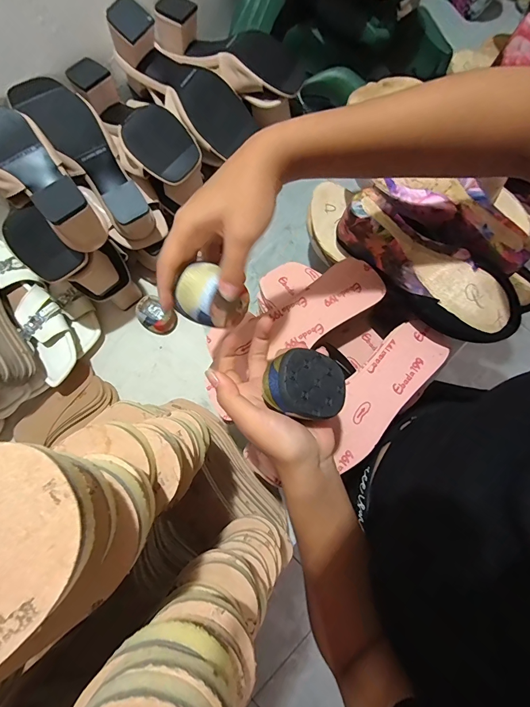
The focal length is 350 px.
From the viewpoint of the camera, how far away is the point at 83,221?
41.4 centimetres

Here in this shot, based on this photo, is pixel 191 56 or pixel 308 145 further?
pixel 191 56

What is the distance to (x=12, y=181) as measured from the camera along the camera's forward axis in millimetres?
417

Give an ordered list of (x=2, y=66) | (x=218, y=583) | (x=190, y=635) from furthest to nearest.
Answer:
(x=2, y=66), (x=218, y=583), (x=190, y=635)

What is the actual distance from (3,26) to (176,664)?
64.7 cm

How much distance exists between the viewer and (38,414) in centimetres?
55.6

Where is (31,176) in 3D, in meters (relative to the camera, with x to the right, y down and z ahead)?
(-0.275, -0.209, 0.413)

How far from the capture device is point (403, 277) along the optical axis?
368 millimetres

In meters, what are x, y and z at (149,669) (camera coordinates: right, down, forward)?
(-0.036, 0.098, 0.109)

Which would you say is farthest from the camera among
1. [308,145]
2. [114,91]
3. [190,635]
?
[114,91]

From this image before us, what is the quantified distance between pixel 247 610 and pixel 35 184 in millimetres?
485

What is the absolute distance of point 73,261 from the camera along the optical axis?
0.437 m

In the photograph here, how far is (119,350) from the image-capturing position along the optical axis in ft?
1.924

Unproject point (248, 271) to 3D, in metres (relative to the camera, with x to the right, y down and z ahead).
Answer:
(-0.028, -0.141, 0.605)

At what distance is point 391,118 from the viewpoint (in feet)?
0.747

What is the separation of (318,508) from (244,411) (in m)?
0.095

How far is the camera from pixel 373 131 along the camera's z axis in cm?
23.2

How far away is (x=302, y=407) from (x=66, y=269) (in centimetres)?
36.2

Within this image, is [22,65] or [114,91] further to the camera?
[114,91]

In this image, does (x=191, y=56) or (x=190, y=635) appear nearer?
(x=190, y=635)

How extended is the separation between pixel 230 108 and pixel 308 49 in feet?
0.766

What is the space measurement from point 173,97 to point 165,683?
1.997 feet

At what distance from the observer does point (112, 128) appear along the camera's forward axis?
508 millimetres
